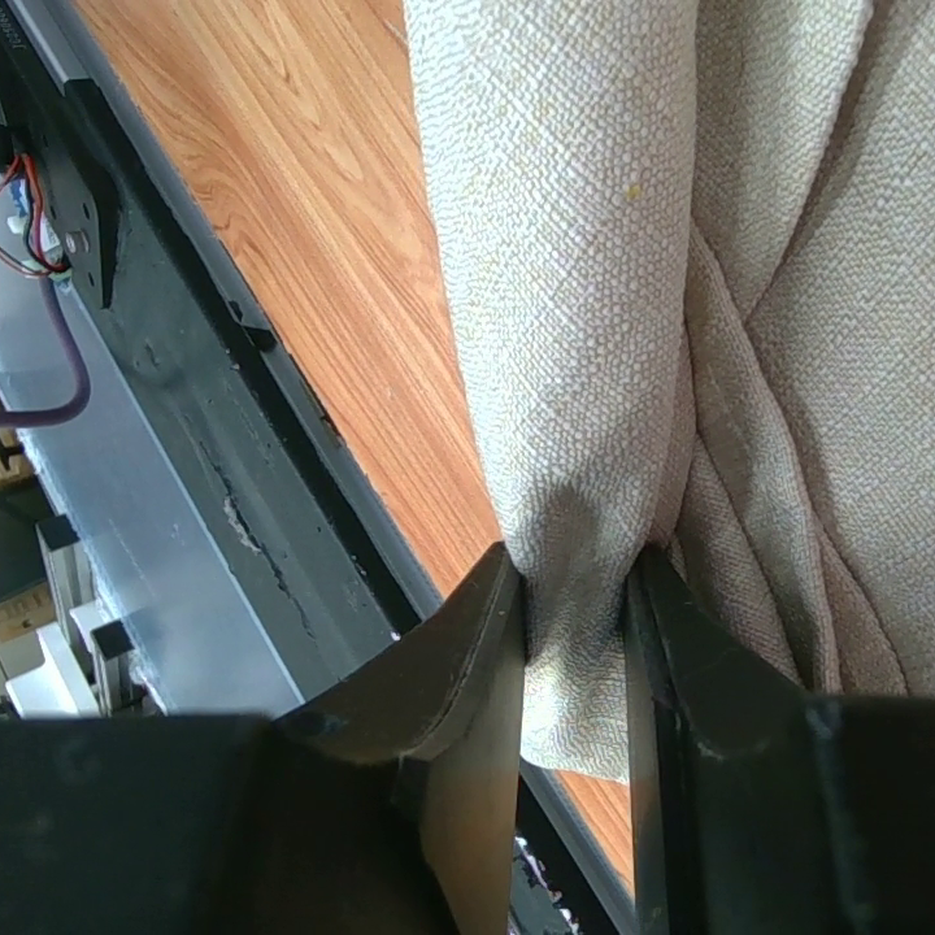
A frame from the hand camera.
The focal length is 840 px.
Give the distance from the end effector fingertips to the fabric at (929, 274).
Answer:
7.7 cm.
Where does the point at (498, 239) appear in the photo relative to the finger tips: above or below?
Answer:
Above.
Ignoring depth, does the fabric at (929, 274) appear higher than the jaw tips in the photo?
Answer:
Yes.
